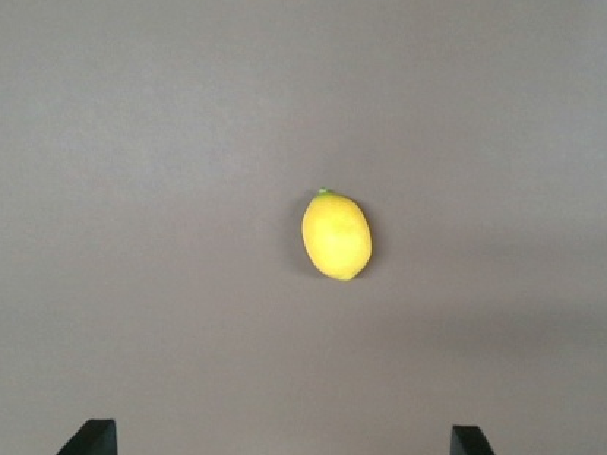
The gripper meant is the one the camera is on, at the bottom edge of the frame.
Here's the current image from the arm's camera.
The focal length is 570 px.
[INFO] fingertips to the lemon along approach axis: 37.9 cm.
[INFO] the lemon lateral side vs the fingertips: Right.
